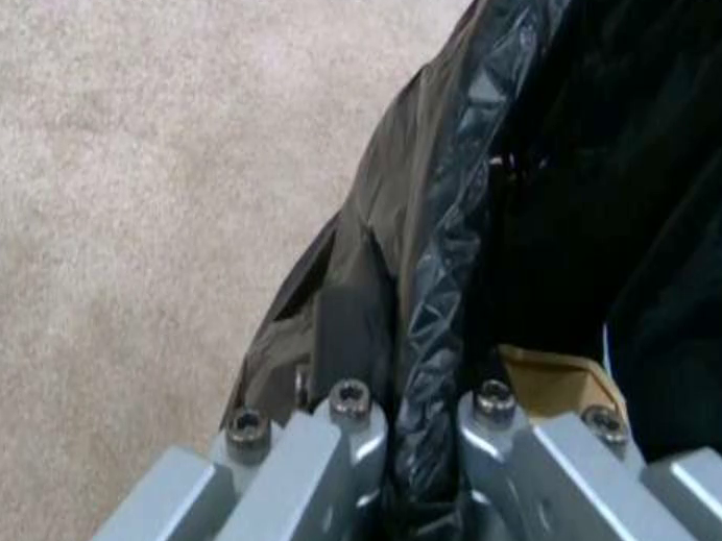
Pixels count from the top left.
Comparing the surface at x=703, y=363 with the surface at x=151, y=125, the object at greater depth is the surface at x=151, y=125.
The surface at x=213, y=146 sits 63 cm from the camera.
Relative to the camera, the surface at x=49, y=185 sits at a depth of 54 cm.
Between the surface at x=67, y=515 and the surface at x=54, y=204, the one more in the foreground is the surface at x=67, y=515.
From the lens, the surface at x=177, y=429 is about 47 cm away.
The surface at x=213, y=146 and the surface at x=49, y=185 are 19 cm apart.
